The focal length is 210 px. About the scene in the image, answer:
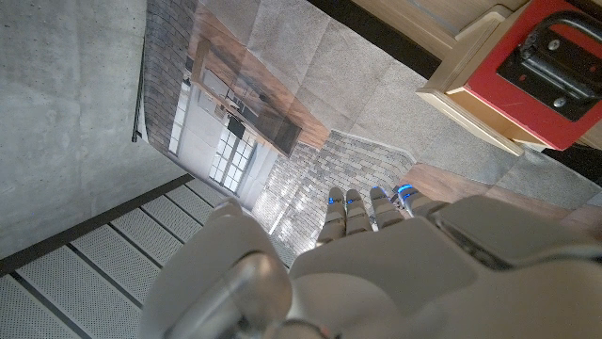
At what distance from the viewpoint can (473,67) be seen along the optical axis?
242mm

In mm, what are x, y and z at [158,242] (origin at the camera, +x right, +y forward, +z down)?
(-977, 1419, 391)

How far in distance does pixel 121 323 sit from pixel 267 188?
1.008 metres

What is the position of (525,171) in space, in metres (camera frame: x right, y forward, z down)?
(0.633, 0.591, -0.021)

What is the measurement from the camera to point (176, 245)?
1.463 m

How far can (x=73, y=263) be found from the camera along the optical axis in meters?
1.121

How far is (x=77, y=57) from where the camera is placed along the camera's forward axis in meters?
0.821

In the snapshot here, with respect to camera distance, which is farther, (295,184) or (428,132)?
(295,184)

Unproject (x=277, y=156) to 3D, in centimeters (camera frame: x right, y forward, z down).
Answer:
(-10.0, 82.9, -8.5)

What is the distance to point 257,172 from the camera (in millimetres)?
885

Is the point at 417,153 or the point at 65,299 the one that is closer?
the point at 417,153

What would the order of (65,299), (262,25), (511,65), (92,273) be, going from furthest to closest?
(92,273), (65,299), (262,25), (511,65)

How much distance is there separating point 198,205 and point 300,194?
1.276 m

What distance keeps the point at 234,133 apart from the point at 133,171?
100.1 cm

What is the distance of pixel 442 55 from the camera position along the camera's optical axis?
53.7cm

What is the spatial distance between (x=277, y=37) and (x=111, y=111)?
954mm

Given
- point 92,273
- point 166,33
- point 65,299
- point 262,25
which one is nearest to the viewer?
point 262,25

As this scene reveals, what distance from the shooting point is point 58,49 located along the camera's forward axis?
0.763 meters

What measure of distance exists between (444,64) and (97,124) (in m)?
1.414

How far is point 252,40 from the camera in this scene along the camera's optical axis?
712 mm

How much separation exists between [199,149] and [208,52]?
0.372 m

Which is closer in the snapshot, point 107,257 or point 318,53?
point 318,53

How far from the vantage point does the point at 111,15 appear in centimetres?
83.6
